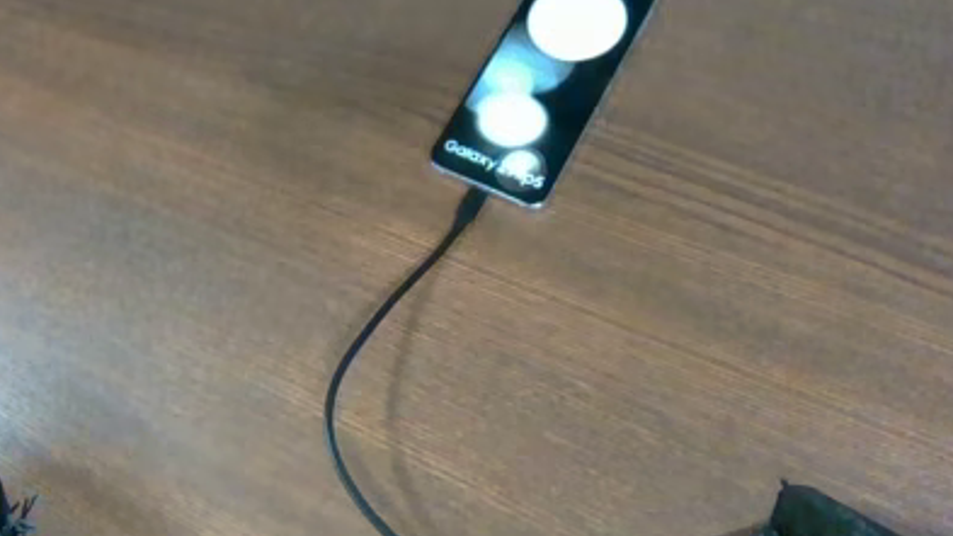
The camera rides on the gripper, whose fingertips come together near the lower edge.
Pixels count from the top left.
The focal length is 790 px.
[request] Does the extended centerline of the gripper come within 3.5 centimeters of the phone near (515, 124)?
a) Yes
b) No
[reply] b
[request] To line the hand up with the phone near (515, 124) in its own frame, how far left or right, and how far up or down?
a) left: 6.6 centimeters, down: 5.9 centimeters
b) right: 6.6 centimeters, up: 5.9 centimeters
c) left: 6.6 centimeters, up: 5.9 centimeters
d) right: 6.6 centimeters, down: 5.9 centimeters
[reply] d
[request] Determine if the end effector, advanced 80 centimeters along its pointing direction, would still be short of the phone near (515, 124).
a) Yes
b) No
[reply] b
